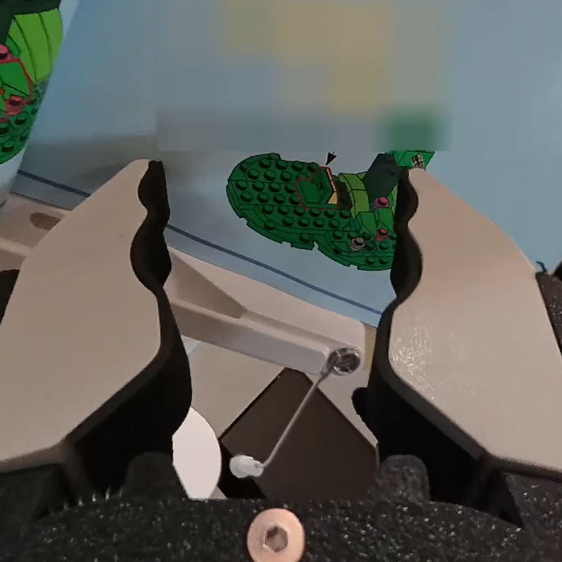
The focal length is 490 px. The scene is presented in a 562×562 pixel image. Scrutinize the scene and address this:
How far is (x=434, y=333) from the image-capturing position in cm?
8.0

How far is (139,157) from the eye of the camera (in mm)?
128

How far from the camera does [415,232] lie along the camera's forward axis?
3.87 inches

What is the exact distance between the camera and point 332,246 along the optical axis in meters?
0.158

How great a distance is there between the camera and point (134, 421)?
0.071 metres

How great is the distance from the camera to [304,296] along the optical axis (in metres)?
0.167

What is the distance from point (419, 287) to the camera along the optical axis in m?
0.087

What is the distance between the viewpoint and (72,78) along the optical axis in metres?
0.114

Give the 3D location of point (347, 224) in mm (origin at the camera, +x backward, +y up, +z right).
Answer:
(-154, 20, 21)

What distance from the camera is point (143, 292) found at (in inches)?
3.33
